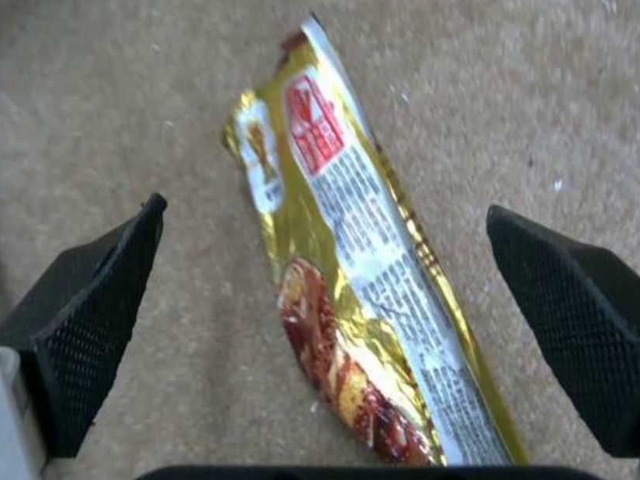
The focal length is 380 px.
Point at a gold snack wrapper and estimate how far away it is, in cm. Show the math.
Position in the image: (379, 334)
Edges: (278, 301), (425, 236)
Size in pixels = √((425 - 278)² + (301 - 236)²) = 161 px
True size ≈ 7.6 cm
Depth = focal length · true size / size in pixels = 380 · 7.6 / 161 = 17.9 cm
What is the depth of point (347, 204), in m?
0.19
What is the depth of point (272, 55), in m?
0.22
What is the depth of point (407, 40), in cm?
21.0
